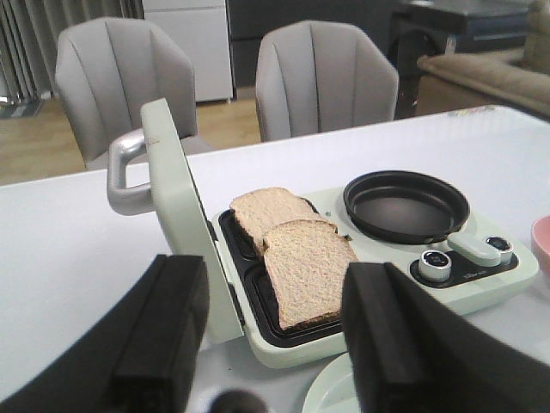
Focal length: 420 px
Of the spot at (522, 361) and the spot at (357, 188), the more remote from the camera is the spot at (357, 188).
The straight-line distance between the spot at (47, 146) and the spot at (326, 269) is 2.845 m.
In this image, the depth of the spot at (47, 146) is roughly 2.812 m.
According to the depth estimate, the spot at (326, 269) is 0.463 m from the camera.
